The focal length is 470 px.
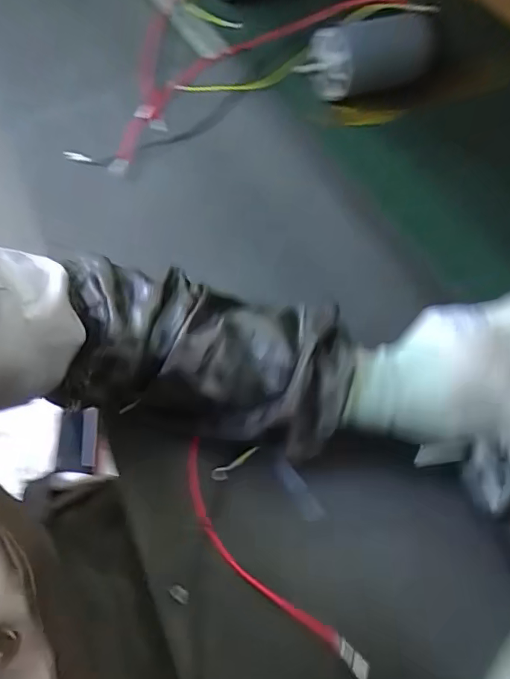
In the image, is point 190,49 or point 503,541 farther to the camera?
point 190,49

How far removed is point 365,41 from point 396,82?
8.1 centimetres

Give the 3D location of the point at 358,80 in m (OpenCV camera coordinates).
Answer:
(0.128, -0.321, 0.576)

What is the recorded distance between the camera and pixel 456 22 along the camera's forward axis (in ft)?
1.95

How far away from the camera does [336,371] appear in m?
0.28

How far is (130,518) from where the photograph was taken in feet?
1.09

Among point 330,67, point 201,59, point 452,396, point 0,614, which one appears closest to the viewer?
point 0,614

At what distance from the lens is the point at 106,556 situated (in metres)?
0.34

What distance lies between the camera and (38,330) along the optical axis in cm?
26.7

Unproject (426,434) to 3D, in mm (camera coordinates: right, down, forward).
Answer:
(111, 61, 301)

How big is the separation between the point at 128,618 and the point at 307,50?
673 millimetres

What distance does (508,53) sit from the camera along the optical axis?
627 millimetres

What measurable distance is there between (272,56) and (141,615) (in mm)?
754

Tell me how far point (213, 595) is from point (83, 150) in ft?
6.09

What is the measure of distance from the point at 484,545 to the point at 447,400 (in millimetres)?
111

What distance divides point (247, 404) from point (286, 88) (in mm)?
522

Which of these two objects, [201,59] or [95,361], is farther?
[201,59]

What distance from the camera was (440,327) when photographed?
31.2 cm

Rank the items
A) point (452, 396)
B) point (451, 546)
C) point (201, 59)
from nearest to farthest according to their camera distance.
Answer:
point (452, 396), point (451, 546), point (201, 59)

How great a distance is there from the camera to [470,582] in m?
0.31

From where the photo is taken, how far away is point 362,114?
0.60m

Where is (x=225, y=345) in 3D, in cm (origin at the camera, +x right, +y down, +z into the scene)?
(-2.0, 0.4, 30.5)

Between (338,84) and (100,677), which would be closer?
(100,677)
